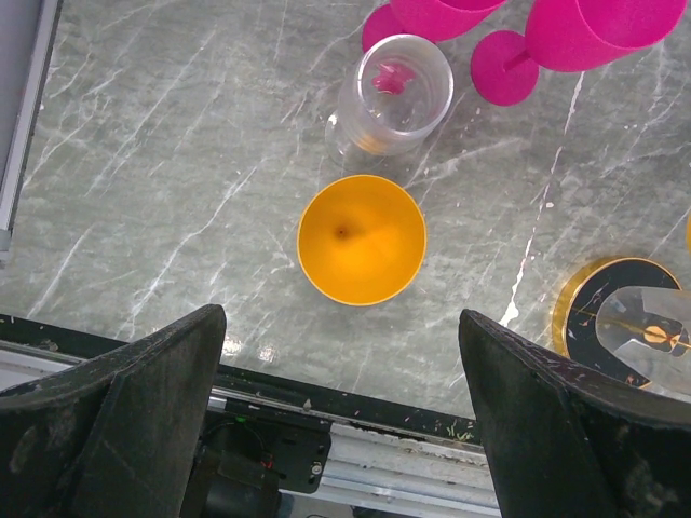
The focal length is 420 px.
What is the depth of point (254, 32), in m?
0.399
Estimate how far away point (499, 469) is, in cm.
11.1
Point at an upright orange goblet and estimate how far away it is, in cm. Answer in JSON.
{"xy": [362, 240], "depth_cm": 36.8}
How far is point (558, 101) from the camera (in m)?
0.446
